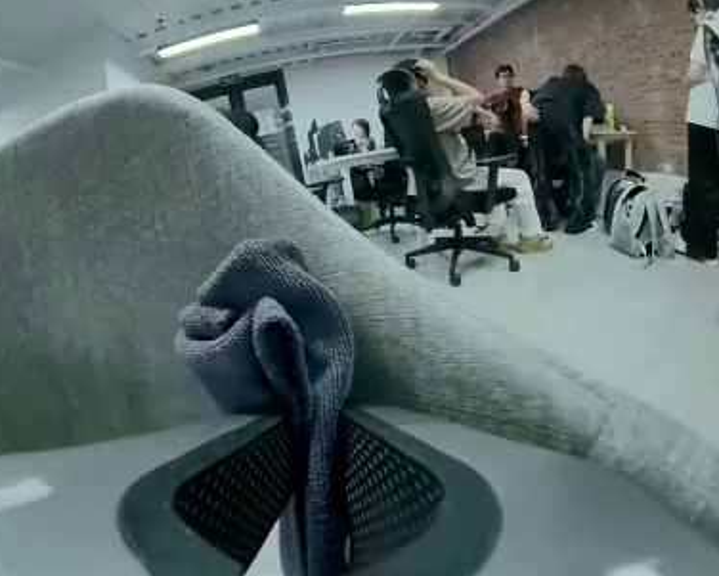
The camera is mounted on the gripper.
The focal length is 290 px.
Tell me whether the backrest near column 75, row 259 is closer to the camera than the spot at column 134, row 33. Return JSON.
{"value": true}
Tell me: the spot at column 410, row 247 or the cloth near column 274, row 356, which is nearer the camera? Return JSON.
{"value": "cloth near column 274, row 356"}
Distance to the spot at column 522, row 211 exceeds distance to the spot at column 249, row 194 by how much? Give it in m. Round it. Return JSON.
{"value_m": 1.6}
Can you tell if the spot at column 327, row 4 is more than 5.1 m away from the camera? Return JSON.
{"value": false}
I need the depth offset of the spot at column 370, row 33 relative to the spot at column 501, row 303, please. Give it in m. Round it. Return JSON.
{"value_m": 2.2}
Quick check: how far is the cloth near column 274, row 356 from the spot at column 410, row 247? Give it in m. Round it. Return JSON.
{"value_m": 2.2}
